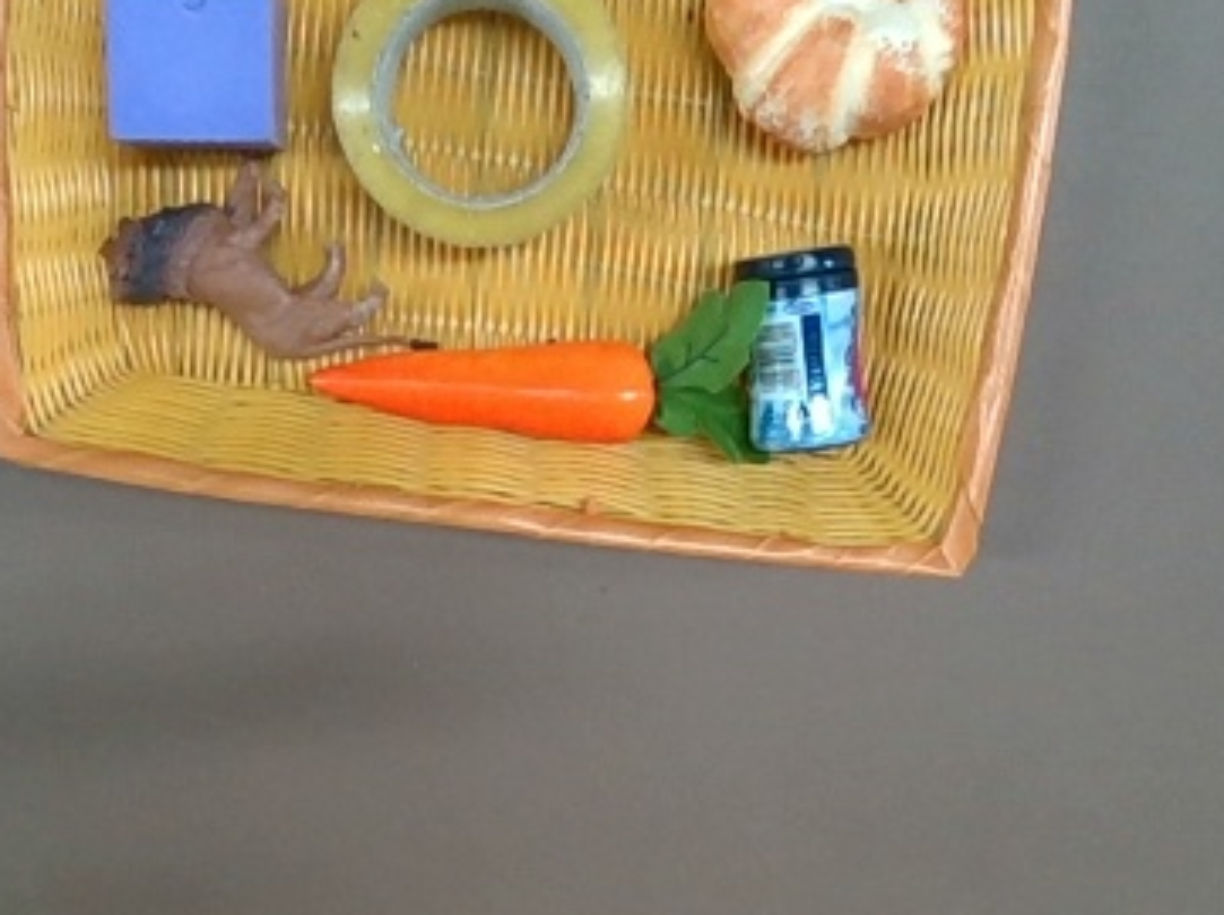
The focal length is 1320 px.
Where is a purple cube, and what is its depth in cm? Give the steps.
Position in the image: (194, 25)
Opposite edges: (106, 54), (286, 54)
Apparent span = 286 - 106 = 180 px
Physical span ≈ 6.5 cm
Depth = focal length × physical span / apparent span = 1320 × 6.5 / 180 = 47.7 cm
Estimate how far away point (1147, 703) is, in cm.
59.4
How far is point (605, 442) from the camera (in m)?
0.55
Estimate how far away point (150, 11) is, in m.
0.47
